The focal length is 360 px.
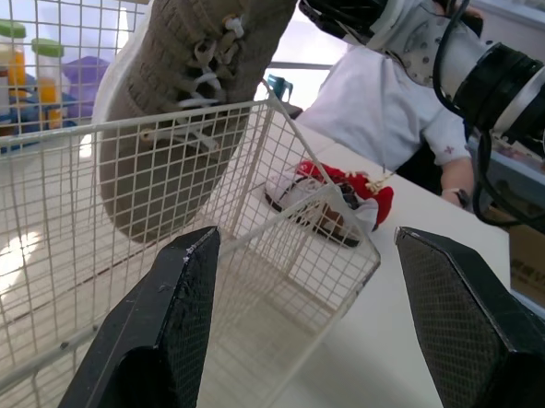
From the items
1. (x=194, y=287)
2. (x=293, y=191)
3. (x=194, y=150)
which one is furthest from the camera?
(x=293, y=191)

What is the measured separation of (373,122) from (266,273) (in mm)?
778

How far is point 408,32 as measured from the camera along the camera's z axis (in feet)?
0.982

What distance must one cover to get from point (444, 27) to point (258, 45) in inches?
6.86

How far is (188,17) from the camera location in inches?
7.25

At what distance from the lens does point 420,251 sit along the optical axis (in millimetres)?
88

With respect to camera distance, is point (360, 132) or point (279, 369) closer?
point (279, 369)

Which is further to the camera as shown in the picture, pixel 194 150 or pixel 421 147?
pixel 421 147

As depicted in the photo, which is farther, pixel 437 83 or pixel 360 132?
pixel 360 132

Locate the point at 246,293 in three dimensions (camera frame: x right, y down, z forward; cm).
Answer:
(-2.5, 8.8, 35.8)

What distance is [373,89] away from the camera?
3.384ft

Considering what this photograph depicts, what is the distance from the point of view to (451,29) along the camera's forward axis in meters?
0.285

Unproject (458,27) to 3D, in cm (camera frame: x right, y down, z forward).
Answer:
(14.9, -14.2, 28.9)

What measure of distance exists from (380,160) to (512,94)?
2.664 ft

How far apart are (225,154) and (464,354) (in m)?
0.214

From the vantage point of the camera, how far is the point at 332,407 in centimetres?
29.0

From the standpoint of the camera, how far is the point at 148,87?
209mm

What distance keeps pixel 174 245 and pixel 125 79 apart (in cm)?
16.3

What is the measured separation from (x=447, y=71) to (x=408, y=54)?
0.118 feet

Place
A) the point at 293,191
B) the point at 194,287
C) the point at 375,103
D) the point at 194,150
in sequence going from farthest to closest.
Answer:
the point at 375,103 → the point at 293,191 → the point at 194,150 → the point at 194,287

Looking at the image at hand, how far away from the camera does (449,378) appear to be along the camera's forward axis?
71mm

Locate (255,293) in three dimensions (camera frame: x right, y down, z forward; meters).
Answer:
(-0.017, 0.090, 0.367)

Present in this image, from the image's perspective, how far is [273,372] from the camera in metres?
0.301
